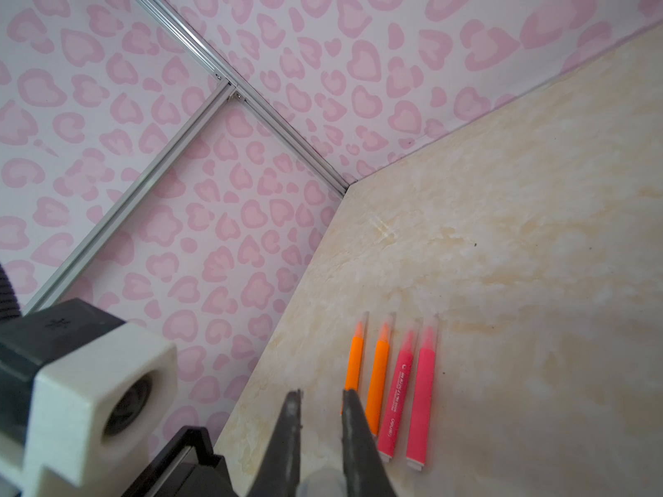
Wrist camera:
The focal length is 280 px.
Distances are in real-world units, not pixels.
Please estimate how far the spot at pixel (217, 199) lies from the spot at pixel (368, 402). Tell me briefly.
roughly 561mm

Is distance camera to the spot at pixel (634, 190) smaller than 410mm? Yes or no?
yes

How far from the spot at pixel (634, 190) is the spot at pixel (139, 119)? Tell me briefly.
Somewhere around 797mm.

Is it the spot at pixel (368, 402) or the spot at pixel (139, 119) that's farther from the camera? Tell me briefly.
The spot at pixel (139, 119) sits farther back.

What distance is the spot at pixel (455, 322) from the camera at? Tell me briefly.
The depth is 298mm.

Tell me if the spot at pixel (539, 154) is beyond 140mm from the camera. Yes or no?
yes

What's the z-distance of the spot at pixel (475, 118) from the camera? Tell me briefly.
Estimated at 518mm.

